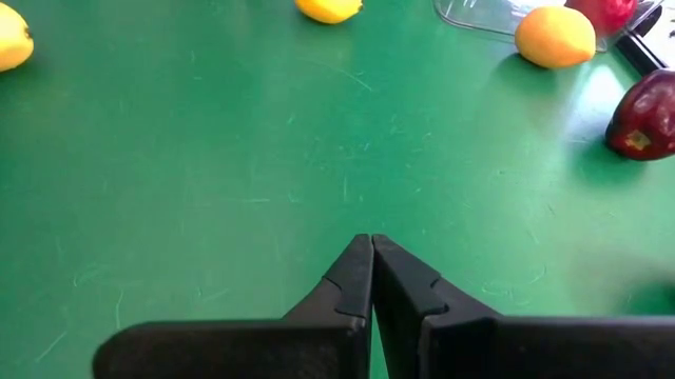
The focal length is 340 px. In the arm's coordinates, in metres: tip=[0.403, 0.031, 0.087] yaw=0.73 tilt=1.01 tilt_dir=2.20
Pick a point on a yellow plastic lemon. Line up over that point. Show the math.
Yellow plastic lemon: pixel (15, 35)
Where the gripper would land: (336, 325)
Error right in the picture ~ -0.222 m
Error up in the picture ~ 0.164 m
Picture right, in the arm's axes = (cos(yaw), sin(yaw)) = (cos(0.73), sin(0.73)) = (0.745, 0.667)
Picture up, in the arm's axes = (-sin(yaw), cos(yaw)) = (-0.667, 0.745)
Move = error right * picture right + error up * picture up = -0.222 * (0.745, 0.667) + 0.164 * (-0.667, 0.745) = (-0.275, -0.026) m
Goal = tip + move = (0.403, 0.031) + (-0.275, -0.026) = (0.128, 0.005) m
Length of the move = sqrt((-0.275)**2 + (-0.026)**2) = 0.276 m
Already lined up (within 0.02 m)? 0.276 >= 0.02, so no
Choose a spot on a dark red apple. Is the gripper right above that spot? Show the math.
Dark red apple: pixel (640, 130)
Where the gripper would land: (336, 325)
Error right in the picture ~ 0.250 m
Error up in the picture ~ 0.158 m
Picture right, in the arm's axes = (cos(yaw), sin(yaw)) = (cos(0.73), sin(0.73)) = (0.745, 0.667)
Picture up, in the arm's axes = (-sin(yaw), cos(yaw)) = (-0.667, 0.745)
Move = error right * picture right + error up * picture up = 0.250 * (0.745, 0.667) + 0.158 * (-0.667, 0.745) = (0.081, 0.284) m
Goal = tip + move = (0.403, 0.031) + (0.081, 0.284) = (0.484, 0.315) m
Length of the move = sqrt(0.081**2 + 0.284**2) = 0.295 m
Lined up (within 0.02 m)? 0.295 >= 0.02, so no
